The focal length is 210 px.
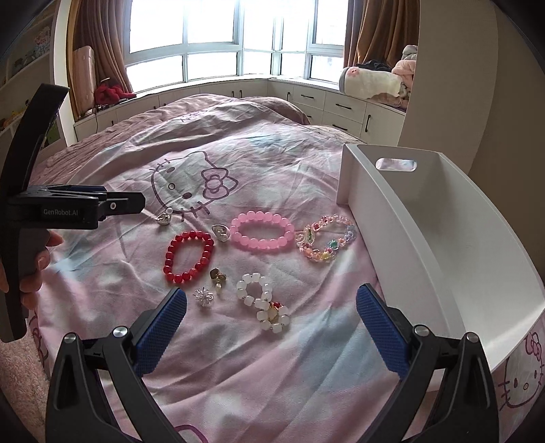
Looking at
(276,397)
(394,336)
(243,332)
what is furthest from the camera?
(243,332)

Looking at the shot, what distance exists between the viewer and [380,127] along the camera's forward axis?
112.2 cm

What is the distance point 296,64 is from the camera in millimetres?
1992

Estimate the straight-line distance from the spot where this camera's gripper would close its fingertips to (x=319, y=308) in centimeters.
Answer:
8.4

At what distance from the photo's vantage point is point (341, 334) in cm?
16.5

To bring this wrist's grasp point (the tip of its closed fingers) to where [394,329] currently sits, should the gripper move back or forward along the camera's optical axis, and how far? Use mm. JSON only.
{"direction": "back", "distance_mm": 60}

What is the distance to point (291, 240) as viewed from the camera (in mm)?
254

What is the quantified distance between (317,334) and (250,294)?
7.8 centimetres

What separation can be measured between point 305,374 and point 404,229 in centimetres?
14.0

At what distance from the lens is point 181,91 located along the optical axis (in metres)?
1.289

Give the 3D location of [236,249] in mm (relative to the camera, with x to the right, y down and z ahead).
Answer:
(-41, 26, 243)

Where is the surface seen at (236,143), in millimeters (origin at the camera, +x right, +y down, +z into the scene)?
(-73, -171, 404)

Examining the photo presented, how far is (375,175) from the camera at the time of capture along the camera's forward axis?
0.625ft

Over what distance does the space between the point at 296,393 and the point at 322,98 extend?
1.703 m

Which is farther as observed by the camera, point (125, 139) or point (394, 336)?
point (125, 139)

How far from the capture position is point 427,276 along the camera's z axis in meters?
0.108

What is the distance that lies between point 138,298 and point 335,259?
222mm

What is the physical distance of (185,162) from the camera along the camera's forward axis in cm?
34.3

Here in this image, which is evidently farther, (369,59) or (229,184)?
(369,59)

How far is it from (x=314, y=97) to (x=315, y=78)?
862mm

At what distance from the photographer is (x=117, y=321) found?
15.5cm

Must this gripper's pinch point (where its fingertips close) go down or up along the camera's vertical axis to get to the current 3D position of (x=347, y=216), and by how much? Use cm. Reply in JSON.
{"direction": "up", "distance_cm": 5.2}

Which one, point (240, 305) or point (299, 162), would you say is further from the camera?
point (299, 162)

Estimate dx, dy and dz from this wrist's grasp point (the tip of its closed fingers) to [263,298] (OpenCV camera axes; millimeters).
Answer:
(-9, 32, 64)

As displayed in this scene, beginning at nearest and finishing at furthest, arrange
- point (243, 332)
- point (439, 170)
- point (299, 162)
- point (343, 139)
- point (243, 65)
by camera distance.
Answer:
point (243, 332)
point (439, 170)
point (299, 162)
point (343, 139)
point (243, 65)

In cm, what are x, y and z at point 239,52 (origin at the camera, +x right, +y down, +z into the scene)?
(-37.7, -203.8, 179.9)

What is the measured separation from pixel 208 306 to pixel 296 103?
1818mm
